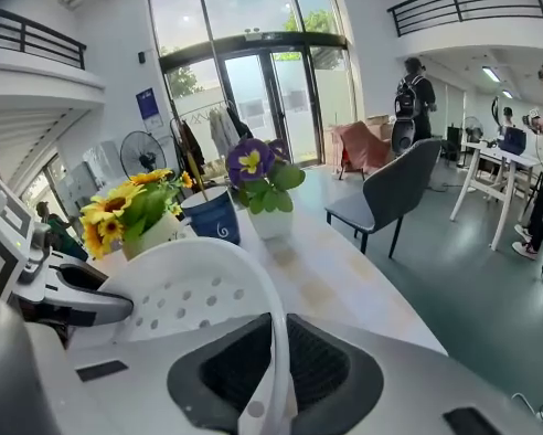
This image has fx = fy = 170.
Find a small purple flower pot and give the pixel. (256,182)
Locate a grey chair with one point. (393,194)
